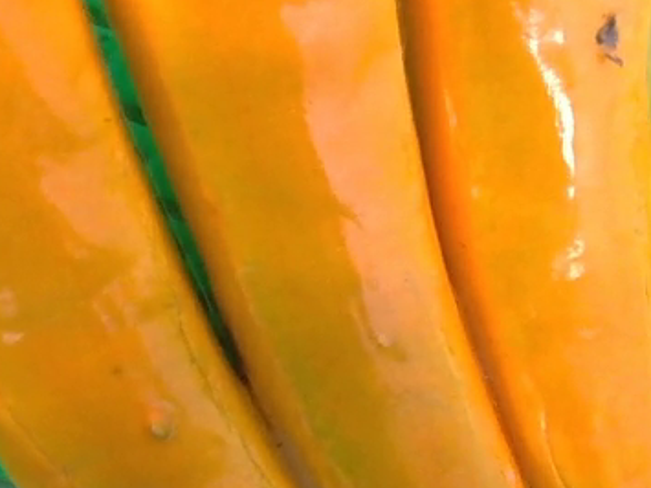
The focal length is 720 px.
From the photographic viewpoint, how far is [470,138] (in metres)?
0.086

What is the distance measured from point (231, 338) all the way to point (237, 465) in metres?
0.015

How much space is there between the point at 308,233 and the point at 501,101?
27mm

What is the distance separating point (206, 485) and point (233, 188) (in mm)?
35

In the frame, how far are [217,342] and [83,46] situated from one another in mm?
36

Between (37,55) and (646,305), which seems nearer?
(37,55)

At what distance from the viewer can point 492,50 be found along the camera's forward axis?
0.273ft

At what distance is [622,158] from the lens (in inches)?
3.48

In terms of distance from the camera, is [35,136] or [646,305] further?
[646,305]

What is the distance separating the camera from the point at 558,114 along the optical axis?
0.279 ft

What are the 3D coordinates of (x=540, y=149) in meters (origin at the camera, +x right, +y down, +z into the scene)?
(0.025, -0.011, 0.086)

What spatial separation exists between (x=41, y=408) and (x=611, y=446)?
72 mm

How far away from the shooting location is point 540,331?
0.090 meters

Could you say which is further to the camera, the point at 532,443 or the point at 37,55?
the point at 532,443

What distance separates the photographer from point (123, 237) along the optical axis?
0.077m

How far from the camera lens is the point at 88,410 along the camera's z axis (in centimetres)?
7.8

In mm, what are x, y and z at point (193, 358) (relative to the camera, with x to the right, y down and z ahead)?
(-15, 13, 81)

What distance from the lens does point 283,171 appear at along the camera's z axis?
78mm

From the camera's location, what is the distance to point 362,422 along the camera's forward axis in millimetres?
86

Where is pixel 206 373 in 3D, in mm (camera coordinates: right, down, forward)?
(-14, 15, 82)

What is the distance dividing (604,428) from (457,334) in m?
0.025
